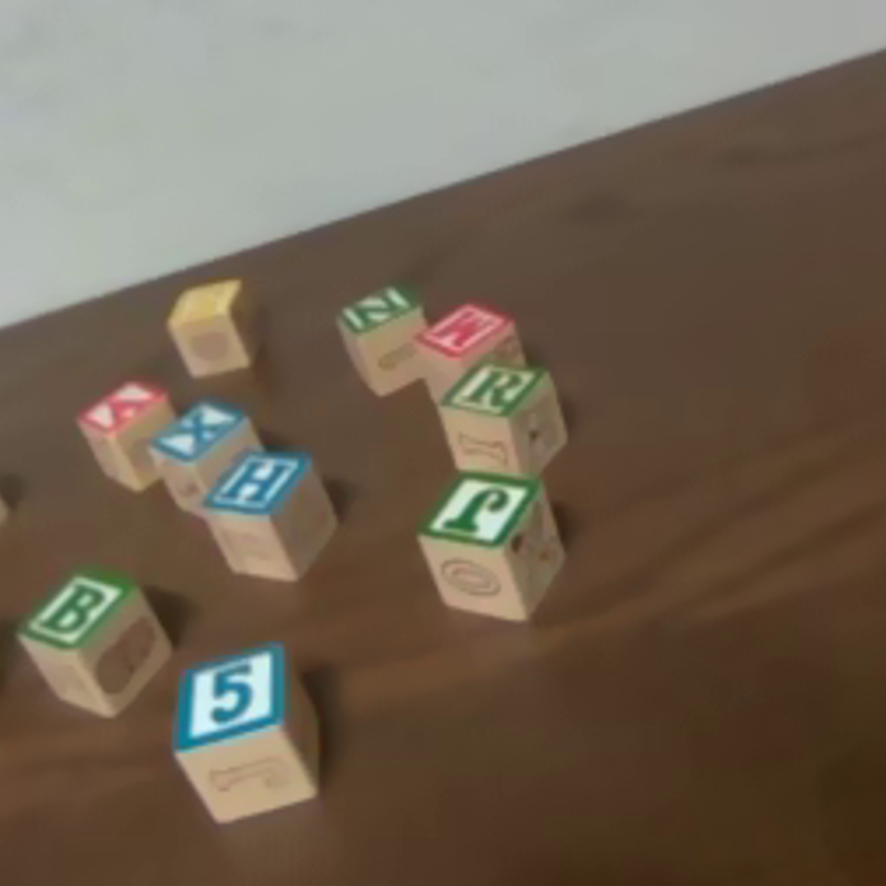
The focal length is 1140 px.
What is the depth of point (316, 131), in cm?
60.1
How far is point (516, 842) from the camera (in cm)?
27.4
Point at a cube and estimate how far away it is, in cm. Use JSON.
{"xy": [488, 534], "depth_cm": 32.5}
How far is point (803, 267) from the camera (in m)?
0.452
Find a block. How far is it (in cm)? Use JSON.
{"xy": [246, 730], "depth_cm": 29.0}
